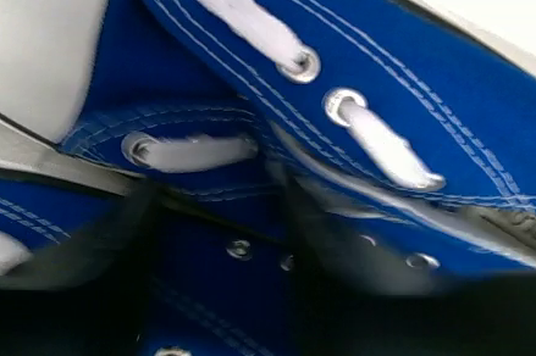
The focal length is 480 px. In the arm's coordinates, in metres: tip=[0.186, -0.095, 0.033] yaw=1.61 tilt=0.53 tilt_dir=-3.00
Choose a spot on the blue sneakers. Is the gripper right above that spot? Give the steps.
Blue sneakers: pixel (386, 76)
Where the gripper would land: (220, 181)
Error right in the image: about 0.040 m
Error up in the image: about 0.041 m
Image right, in the arm's axes = (cos(yaw), sin(yaw)) = (cos(1.61), sin(1.61)) = (-0.039, 0.999)
Image up, in the arm's axes = (-sin(yaw), cos(yaw)) = (-0.999, -0.039)
Move = error right * image right + error up * image up = 0.040 * (-0.039, 0.999) + 0.041 * (-0.999, -0.039) = (-0.043, 0.038) m
Goal = tip + move = (0.186, -0.095) + (-0.043, 0.038) = (0.143, -0.057) m
Distance to move = sqrt((-0.043)^2 + 0.038^2) = 0.057 m
Lined up (within 0.02 m)? 0.057 >= 0.02, so no
